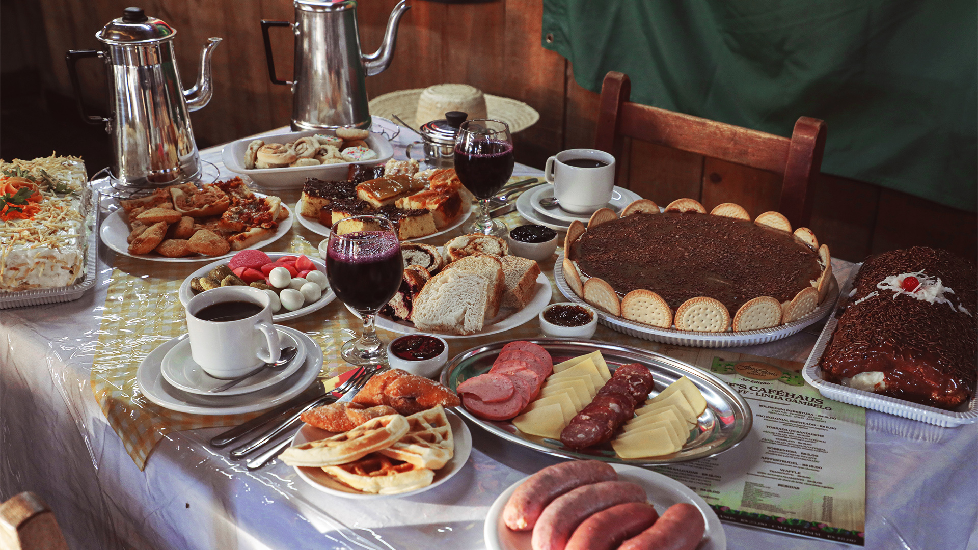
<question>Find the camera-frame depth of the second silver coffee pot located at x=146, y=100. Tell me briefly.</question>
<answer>Around 1.38 m.</answer>
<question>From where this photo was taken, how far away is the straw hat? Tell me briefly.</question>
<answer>Depth: 1.96 m.</answer>
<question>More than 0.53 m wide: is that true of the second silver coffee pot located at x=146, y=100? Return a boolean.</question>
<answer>False</answer>
